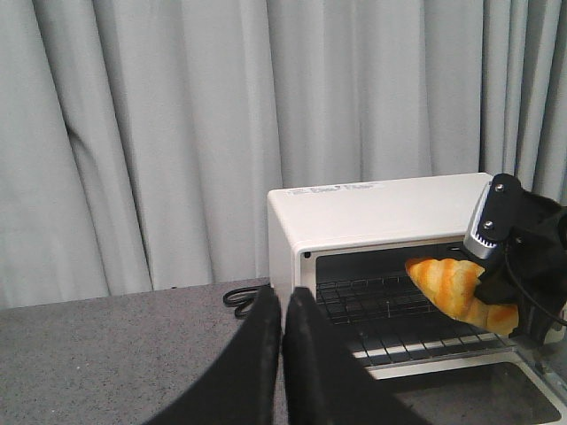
**Question:** What's the spatial distance between the spot at pixel (87,198) and the oven at (372,213)?
**Answer:** 0.465 m

**Question:** What's the spatial distance between the bread at (456,287) and the spot at pixel (321,380)?
**Answer:** 0.428 m

**Question:** What's the spatial distance between the spot at pixel (252,321) and the spot at pixel (65,121)?
**Answer:** 0.689 m

**Question:** What's the spatial distance between the spot at pixel (132,231) and the spot at pixel (5,309)?
**Answer:** 0.244 m

**Question:** Measured from the camera, is the spot at pixel (132,231) farther than the bread at (456,287)? Yes or no?
**Answer:** Yes

**Question:** Depth check: which is nearer the camera, the spot at pixel (87,198) or the oven at (372,213)?
**Answer:** The oven at (372,213)

